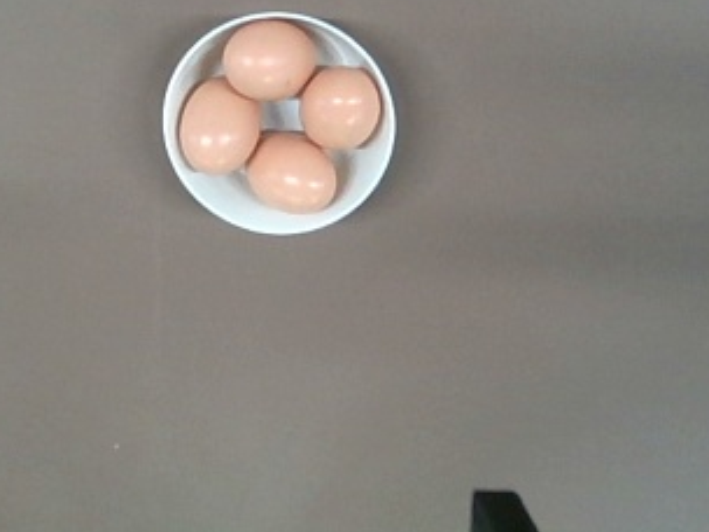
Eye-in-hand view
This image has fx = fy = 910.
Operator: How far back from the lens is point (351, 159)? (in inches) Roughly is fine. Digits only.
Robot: 19
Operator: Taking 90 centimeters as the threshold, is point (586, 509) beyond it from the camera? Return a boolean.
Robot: false
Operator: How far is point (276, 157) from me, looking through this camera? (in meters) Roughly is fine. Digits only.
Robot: 0.46
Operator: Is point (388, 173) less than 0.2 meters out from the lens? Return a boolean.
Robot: false
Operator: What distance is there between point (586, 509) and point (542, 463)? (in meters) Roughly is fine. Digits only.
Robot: 0.05
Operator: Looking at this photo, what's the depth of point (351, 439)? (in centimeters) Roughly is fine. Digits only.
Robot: 60
